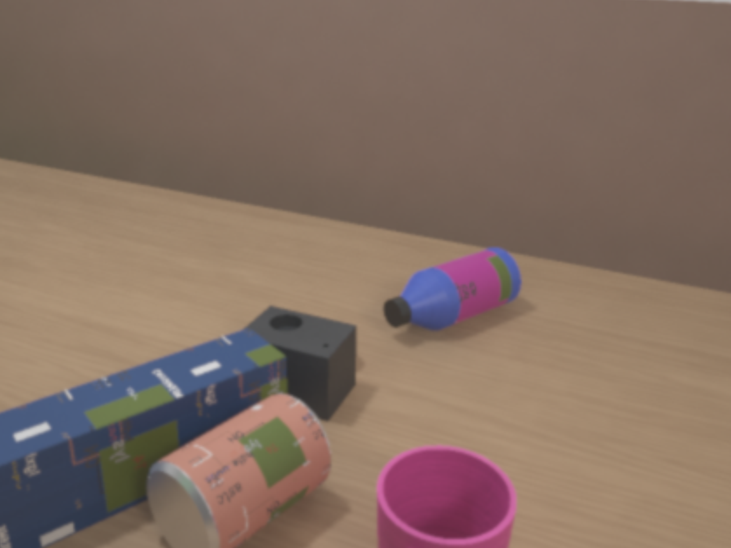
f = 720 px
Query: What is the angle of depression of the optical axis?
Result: 26°
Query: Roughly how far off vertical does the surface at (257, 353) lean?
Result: 90°
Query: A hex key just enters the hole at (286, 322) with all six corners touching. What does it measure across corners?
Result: 30mm
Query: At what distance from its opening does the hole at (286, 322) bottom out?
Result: 12mm
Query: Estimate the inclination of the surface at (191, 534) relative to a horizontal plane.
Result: 90°
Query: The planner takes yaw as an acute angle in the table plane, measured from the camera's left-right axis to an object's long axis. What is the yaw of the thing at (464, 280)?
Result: 38°
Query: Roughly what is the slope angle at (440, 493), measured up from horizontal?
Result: 87°
